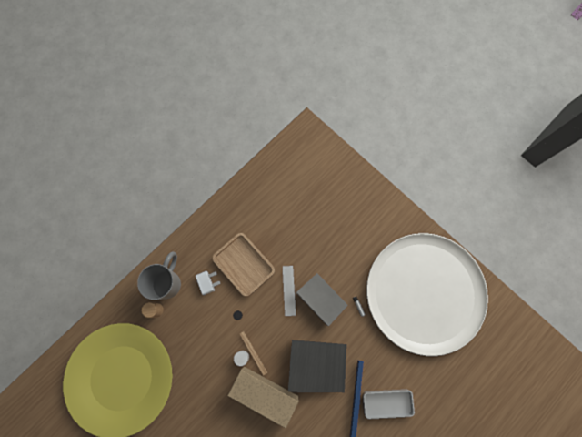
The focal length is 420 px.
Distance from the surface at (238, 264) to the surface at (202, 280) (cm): 8.6cm
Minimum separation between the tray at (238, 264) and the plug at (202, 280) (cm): 1.1cm
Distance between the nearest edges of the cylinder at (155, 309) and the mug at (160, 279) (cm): 0.9cm
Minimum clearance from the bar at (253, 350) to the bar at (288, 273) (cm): 9.3cm
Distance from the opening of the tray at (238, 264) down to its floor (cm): 1.3cm
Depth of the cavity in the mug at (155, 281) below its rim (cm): 8.1cm
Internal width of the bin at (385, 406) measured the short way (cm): 4.5cm
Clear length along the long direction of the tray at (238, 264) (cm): 11.0cm
